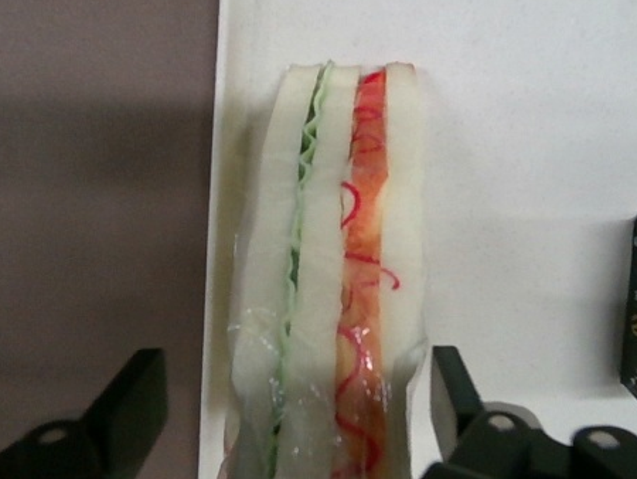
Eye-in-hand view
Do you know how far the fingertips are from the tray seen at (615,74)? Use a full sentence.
Right now, the tray is 156 mm from the gripper tips.
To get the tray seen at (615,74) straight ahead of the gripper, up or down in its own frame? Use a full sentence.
To aim directly at the tray seen at (615,74), the end effector must shift, in its own frame, up.
